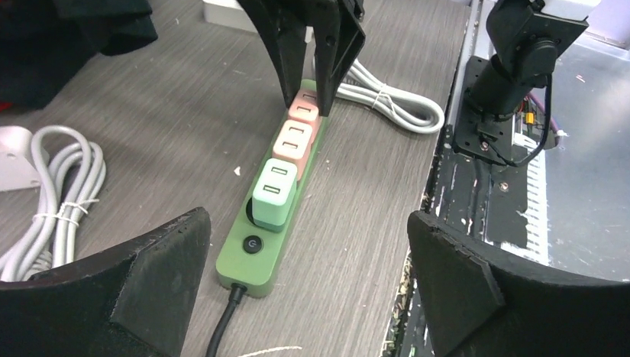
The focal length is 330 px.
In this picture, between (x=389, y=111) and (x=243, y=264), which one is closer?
(x=243, y=264)

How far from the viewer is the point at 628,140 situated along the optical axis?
17.89 inches

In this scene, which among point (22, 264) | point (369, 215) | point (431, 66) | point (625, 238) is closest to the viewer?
point (22, 264)

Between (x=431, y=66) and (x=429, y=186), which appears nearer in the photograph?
(x=429, y=186)

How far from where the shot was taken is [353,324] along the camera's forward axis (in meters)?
0.278

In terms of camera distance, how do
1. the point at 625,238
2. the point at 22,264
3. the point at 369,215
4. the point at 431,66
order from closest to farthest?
1. the point at 22,264
2. the point at 369,215
3. the point at 625,238
4. the point at 431,66

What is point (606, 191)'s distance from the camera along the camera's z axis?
15.63 inches

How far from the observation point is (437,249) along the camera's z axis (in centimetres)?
11.3

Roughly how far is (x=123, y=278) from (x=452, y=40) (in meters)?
0.584

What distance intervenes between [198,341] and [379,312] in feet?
0.495

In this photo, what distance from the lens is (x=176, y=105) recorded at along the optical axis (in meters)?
0.381

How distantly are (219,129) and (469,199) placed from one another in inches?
11.39

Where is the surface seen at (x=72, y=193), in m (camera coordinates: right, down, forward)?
(-0.210, 0.013, 0.281)

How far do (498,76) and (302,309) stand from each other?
0.344m

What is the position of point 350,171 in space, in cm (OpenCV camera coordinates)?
(4.0, -0.8, 36.5)

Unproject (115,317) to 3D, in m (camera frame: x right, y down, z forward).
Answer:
(-0.047, 0.033, 0.077)

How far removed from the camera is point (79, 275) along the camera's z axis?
0.073m

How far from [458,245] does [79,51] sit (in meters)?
0.460

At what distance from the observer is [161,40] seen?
0.436m

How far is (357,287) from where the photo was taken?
11.64 inches

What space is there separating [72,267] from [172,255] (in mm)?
31

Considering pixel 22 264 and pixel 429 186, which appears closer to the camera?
pixel 22 264

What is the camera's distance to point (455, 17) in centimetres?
57.6
